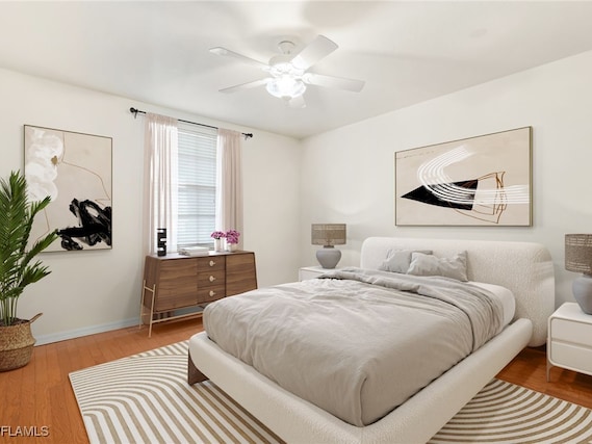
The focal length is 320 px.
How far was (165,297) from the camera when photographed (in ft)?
11.5

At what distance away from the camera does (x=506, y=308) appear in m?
2.53

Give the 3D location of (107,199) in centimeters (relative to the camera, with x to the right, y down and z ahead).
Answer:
(-209, -26, 364)

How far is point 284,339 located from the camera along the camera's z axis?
1702 mm

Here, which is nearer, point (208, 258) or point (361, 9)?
point (361, 9)

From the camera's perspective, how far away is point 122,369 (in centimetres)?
265

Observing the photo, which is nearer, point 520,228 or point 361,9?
point 361,9

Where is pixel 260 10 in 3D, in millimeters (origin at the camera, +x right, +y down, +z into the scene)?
(-234, -1421, 2148)

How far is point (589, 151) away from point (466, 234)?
4.09 feet

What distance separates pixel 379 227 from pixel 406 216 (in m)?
0.44

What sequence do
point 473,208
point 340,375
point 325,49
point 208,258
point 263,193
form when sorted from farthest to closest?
point 263,193, point 208,258, point 473,208, point 325,49, point 340,375

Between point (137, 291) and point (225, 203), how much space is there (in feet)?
5.08

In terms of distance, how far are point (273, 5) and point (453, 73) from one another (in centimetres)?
187

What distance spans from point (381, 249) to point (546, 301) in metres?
1.66

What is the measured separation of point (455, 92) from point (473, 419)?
3121 millimetres

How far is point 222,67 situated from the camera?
2.92m

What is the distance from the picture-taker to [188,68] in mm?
2968

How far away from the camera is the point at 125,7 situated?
7.09 ft

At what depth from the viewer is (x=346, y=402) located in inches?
51.8

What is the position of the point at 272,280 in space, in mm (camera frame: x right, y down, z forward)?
(-373, 931, 5093)

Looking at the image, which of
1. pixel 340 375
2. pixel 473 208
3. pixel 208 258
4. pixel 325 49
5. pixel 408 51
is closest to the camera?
pixel 340 375

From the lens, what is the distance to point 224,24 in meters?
2.30
